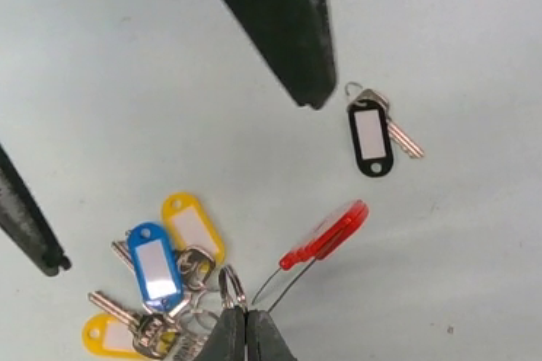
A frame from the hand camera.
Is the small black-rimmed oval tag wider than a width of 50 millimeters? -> no
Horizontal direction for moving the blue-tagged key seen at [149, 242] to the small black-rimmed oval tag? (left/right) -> right
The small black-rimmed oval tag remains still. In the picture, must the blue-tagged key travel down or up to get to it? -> up
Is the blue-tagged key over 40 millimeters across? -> no
